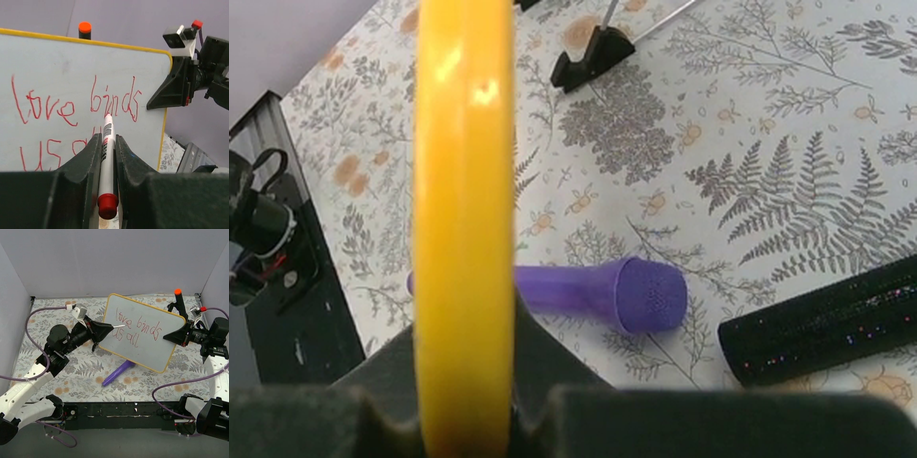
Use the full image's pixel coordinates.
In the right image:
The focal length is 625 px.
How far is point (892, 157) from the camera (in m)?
0.365
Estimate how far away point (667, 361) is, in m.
0.386
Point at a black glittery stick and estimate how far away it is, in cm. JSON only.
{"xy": [864, 320], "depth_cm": 30.4}
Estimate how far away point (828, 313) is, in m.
0.313
